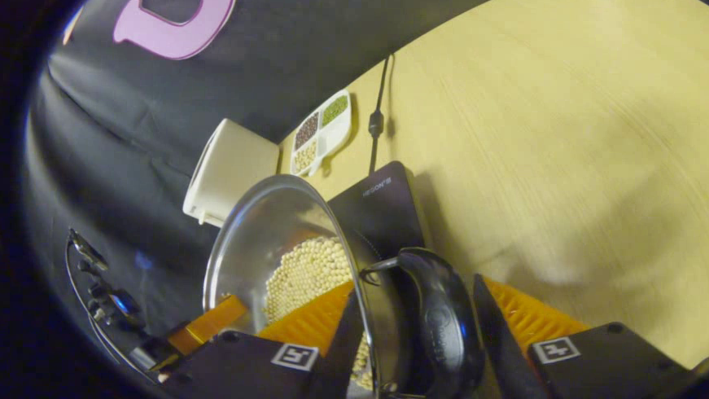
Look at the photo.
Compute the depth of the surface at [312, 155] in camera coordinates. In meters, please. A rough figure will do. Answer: around 0.43 meters
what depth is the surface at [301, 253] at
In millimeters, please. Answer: around 248 millimeters
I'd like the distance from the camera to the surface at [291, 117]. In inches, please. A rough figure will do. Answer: around 21 inches
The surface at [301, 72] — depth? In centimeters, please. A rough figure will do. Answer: around 44 centimeters
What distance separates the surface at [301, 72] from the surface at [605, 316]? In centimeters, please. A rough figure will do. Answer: around 57 centimeters
